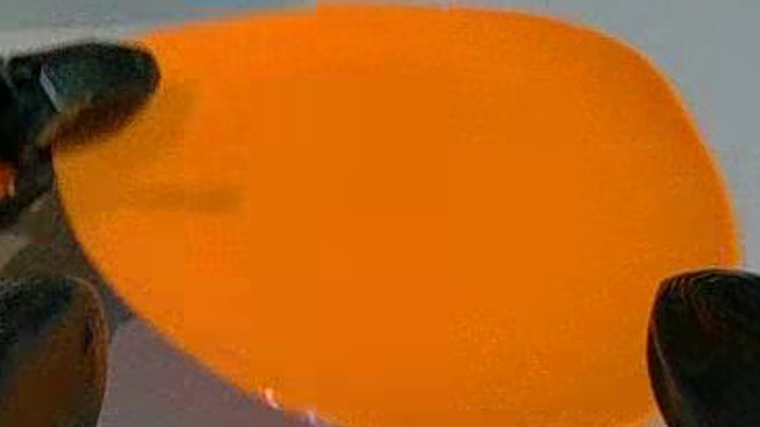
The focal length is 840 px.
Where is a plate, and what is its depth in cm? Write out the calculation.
Pixel: (380, 224)
Edge pixels: (60, 196), (739, 257)
Apparent size = sqrt((739 - 60)^2 + (257 - 196)^2) = 682 px
True size: about 20.2 cm
Distance = focal length * true size / apparent size = 840 * 20.2 / 682 = 24.9 cm
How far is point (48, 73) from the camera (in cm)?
24.9
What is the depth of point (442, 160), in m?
0.289
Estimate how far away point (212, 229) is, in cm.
26.8
